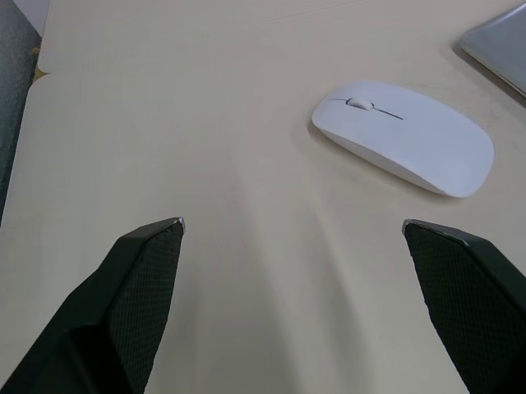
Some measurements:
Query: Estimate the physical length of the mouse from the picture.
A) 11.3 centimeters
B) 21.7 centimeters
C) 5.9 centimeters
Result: A)
